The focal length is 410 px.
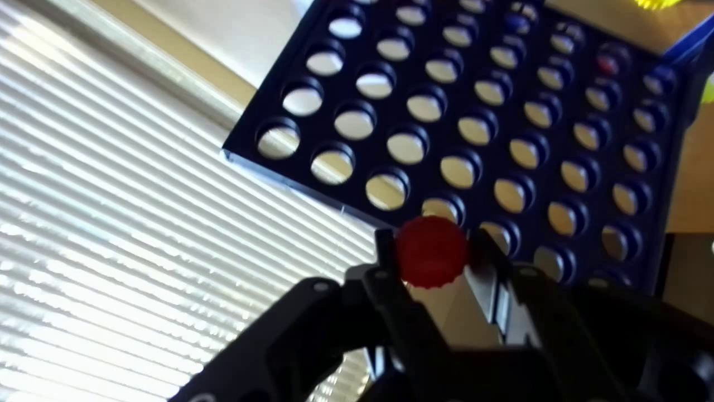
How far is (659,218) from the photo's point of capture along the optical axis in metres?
0.238

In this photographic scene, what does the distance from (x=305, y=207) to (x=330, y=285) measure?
64.4cm

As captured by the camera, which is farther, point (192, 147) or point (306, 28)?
point (192, 147)

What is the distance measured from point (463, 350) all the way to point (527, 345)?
18 mm

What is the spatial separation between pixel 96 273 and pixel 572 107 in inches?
25.28

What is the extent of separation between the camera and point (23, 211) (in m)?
0.562

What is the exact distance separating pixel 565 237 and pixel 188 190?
587mm

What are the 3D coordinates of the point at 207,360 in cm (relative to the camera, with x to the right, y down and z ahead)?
(-24.9, 25.6, 66.6)

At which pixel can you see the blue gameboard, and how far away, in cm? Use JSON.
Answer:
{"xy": [443, 138], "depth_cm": 24.3}

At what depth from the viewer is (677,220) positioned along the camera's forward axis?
0.518m

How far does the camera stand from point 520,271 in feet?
0.419

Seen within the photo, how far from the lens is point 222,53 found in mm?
627

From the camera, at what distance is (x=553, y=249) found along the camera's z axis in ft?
0.745

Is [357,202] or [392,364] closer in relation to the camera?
[392,364]

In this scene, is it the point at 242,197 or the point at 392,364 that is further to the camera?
the point at 242,197

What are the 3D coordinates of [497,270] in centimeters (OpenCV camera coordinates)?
(4.5, 2.2, 13.3)

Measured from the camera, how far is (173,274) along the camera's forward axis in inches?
25.51

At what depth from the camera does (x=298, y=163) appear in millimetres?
226
